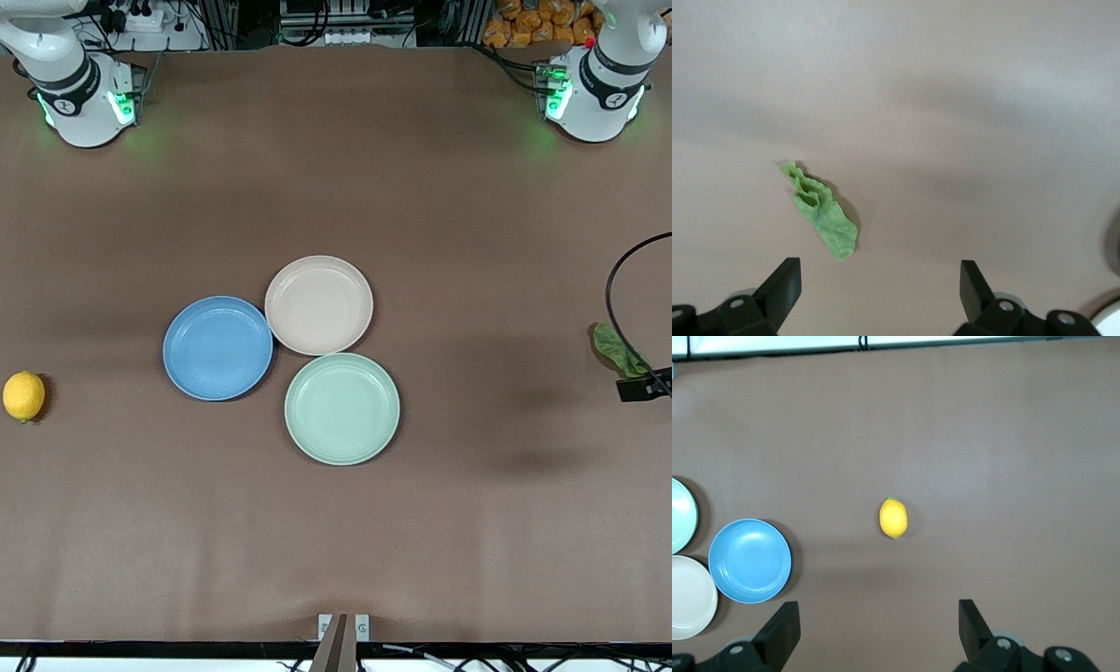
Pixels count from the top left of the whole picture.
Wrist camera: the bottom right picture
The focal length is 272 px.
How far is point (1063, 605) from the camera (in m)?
0.610
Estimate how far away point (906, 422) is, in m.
0.626
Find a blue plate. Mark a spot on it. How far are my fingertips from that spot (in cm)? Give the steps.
Where the fingertips would meet: at (879, 603), depth ≈ 16.4 cm
Blue plate: at (749, 561), depth ≈ 64.1 cm
Ahead = object depth - fingertip depth = 64.1 - 16.4 = 47.7 cm
Right of the fingertips ≈ -34.1 cm
Down from the fingertips ≈ 7.4 cm
Distance = sqrt(ahead^2 + right^2 + down^2) = sqrt(47.7^2 + (-34.1)^2 + 7.4^2) = 59.1 cm
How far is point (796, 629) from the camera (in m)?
0.146
